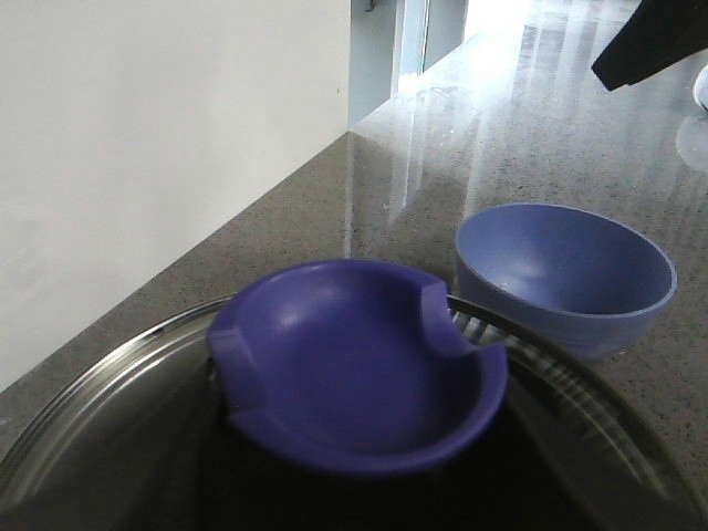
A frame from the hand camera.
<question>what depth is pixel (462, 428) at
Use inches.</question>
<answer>3.7 inches, roughly.</answer>
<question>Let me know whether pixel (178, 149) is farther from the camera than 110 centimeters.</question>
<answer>no</answer>
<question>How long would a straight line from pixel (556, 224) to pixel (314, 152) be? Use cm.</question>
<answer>It's about 33.2 centimeters.</answer>
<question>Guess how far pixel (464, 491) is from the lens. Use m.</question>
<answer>It's roughly 0.124 meters from the lens.</answer>
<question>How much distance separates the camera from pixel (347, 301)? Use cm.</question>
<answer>13.1 centimeters.</answer>
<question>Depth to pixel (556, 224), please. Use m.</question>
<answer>Looks like 0.455 meters.</answer>
